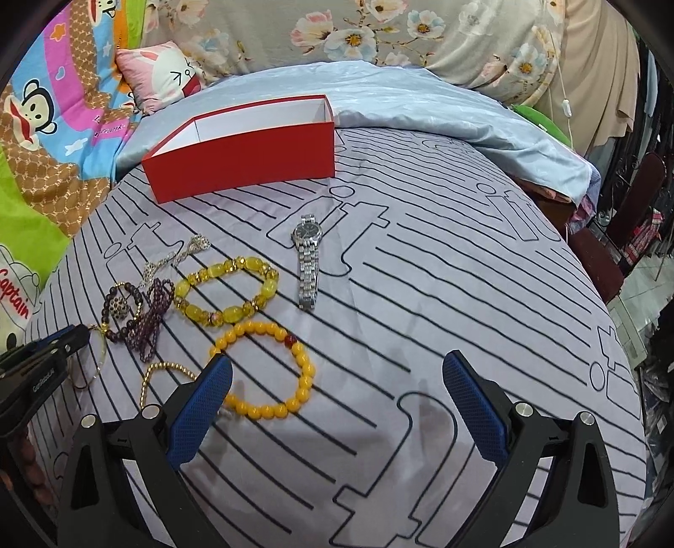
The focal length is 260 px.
Query: Locate a watch with one point.
Result: column 308, row 261
Query: Give me the depth of the sheet located at column 421, row 295.
Result: Somewhere near 0.174 m.
